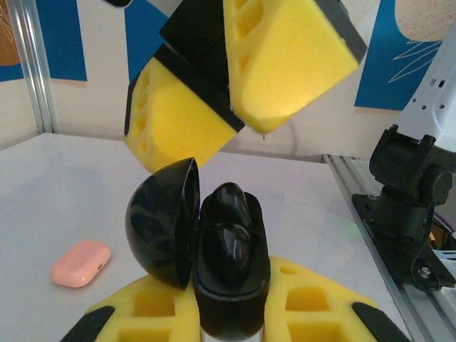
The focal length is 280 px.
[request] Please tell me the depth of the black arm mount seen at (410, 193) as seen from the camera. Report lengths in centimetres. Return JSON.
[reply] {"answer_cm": 34.0}
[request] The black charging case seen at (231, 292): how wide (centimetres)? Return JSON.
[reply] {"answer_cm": 4.3}
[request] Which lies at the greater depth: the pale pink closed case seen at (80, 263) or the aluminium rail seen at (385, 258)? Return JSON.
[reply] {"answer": "aluminium rail"}
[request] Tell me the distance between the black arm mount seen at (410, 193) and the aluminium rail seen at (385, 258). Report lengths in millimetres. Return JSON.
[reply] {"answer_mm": 89}
